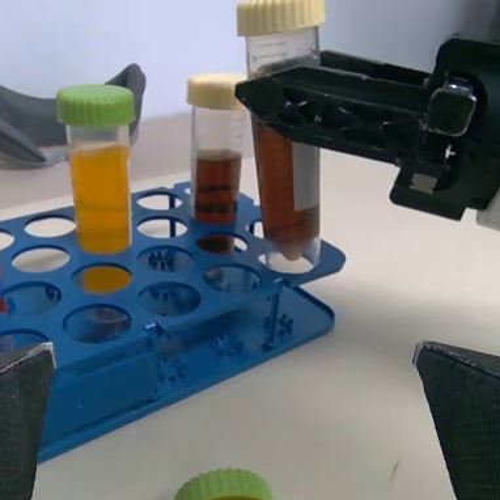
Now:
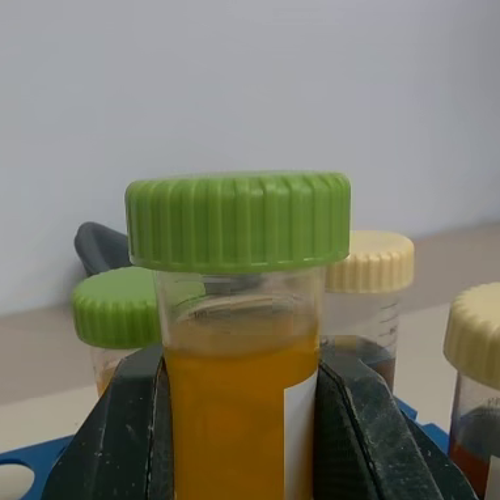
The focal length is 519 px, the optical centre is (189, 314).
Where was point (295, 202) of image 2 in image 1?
[249, 11]
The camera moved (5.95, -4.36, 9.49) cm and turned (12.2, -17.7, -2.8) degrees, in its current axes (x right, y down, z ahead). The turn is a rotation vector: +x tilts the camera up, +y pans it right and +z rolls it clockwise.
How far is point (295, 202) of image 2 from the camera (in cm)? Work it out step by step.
Same point in image 1: (249, 11)
Lens distortion: too large to triangulate
Depth ≈ 6.8 cm
